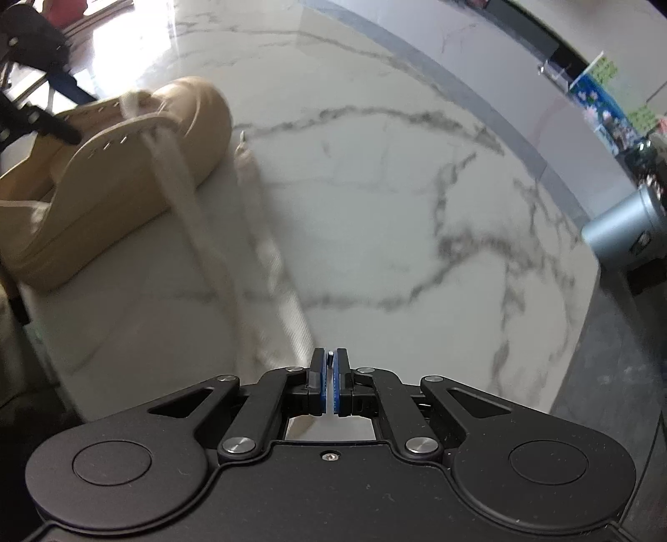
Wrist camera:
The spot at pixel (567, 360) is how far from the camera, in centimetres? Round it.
28
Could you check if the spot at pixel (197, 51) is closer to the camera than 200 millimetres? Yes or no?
no
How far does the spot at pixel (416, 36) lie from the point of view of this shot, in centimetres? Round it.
107
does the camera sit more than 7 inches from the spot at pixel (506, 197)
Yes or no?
yes
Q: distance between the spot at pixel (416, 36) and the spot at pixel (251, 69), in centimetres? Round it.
125
